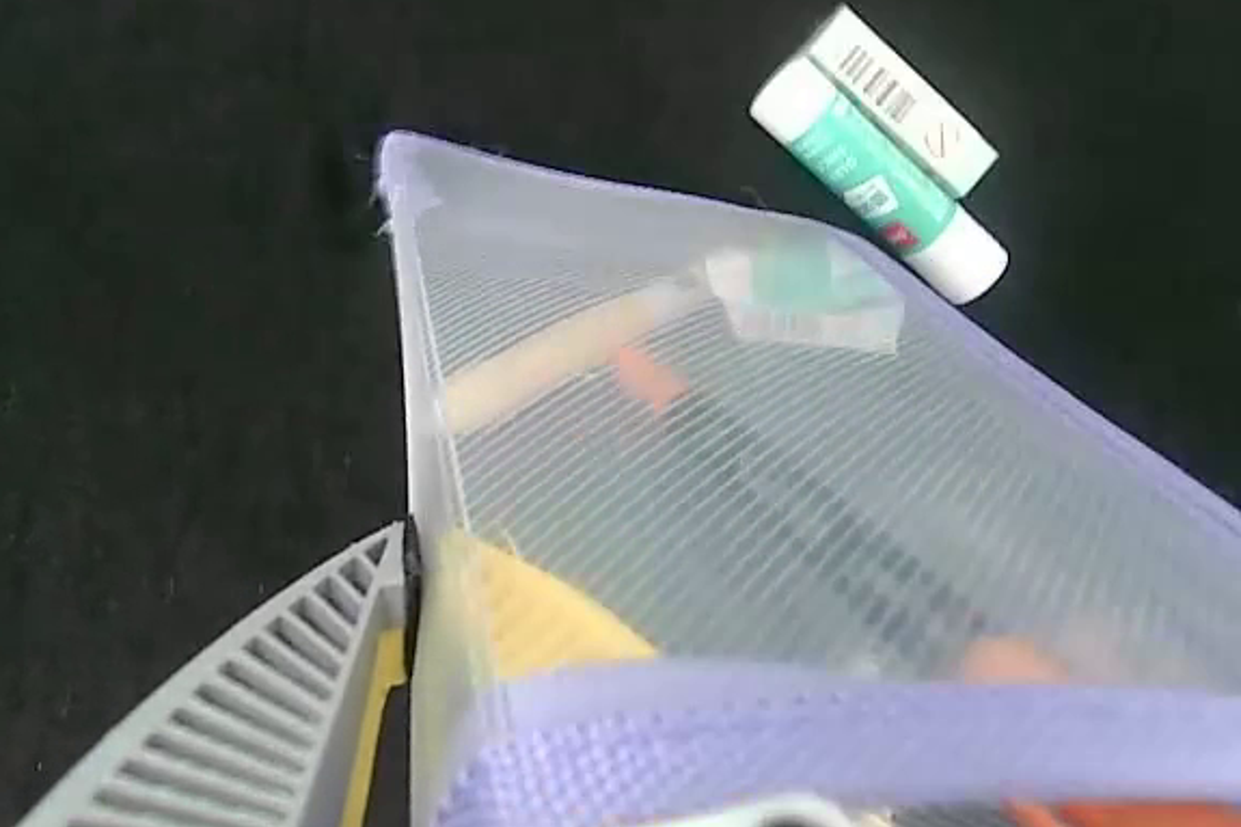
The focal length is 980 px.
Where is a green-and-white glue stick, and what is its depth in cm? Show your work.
Location: (801, 109)
Opposite edges: (771, 79), (986, 285)
Size in pixels = √((986 - 771)² + (285 - 79)²) = 298 px
Physical size ≈ 9.1 cm
Distance = focal length · physical size / size in pixels = 980 · 9.1 / 298 = 29.9 cm
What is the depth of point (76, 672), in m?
0.266
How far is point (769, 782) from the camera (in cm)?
6.9
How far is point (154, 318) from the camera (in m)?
0.257
